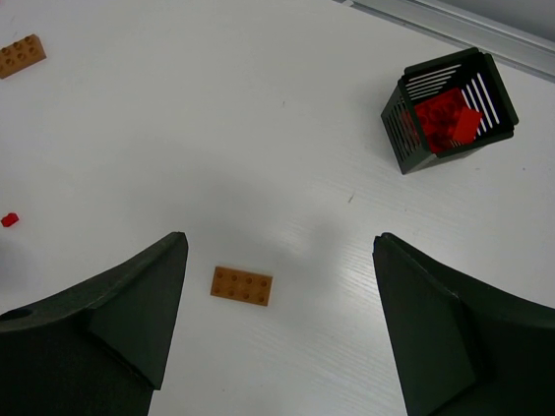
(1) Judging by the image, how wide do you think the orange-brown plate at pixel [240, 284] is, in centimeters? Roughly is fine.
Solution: It measures about 3 cm.
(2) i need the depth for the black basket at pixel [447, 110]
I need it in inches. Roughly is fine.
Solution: Somewhere near 15 in.
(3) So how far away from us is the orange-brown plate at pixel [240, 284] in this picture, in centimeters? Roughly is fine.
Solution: The depth is 42 cm.
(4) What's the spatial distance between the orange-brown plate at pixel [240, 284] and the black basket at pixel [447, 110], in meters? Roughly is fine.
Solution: Roughly 0.28 m in a straight line.
